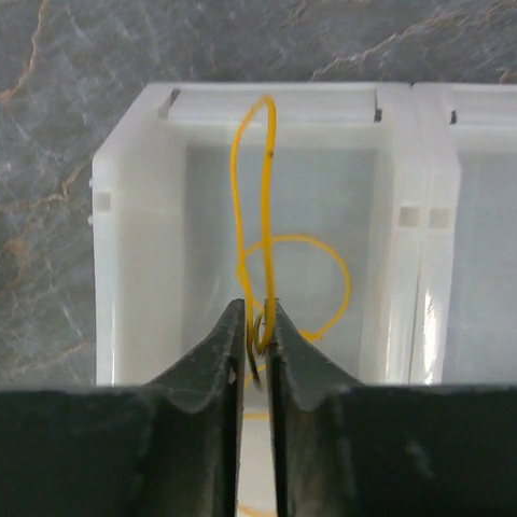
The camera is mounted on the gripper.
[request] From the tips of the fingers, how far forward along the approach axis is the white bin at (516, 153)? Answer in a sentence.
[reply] The fingertips would draw even with the white bin at (516, 153) after a forward move of 8.2 cm.
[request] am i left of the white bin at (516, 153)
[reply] Yes
